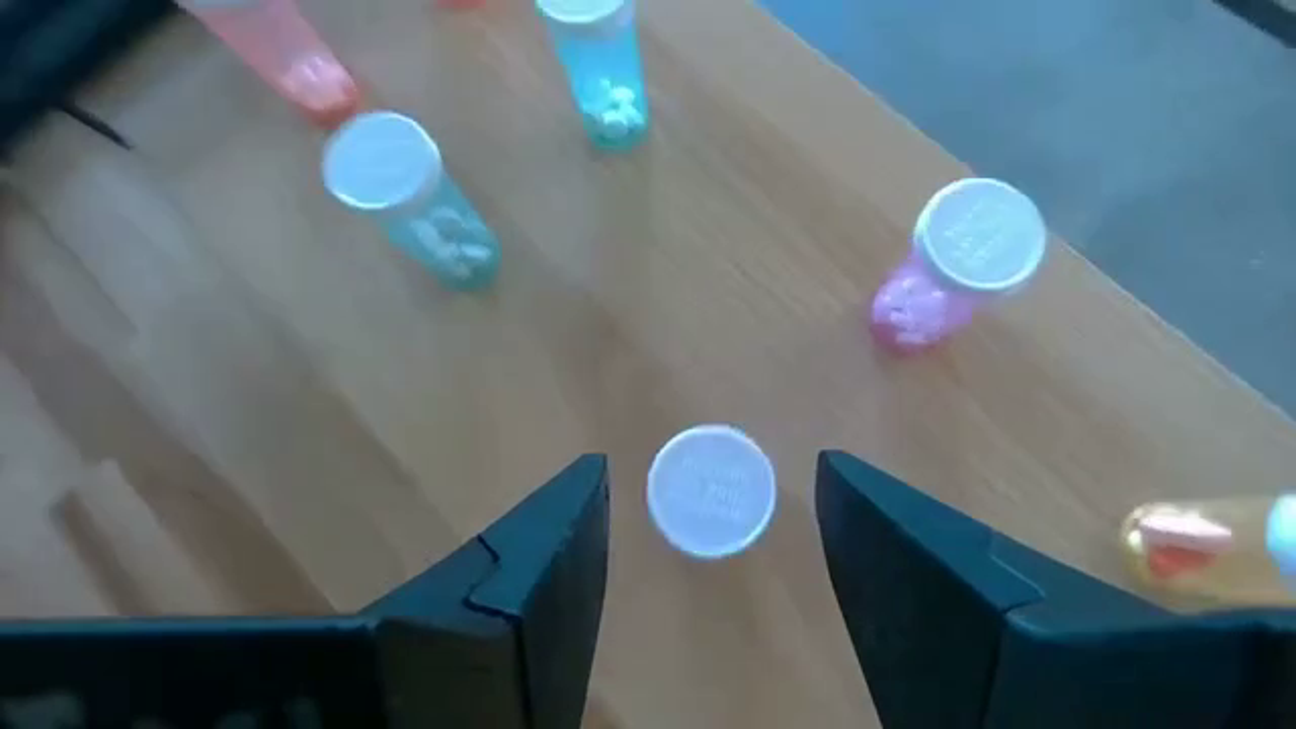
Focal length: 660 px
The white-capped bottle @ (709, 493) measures 2.6 cm across.
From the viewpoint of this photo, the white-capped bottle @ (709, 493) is 13.3 cm away.
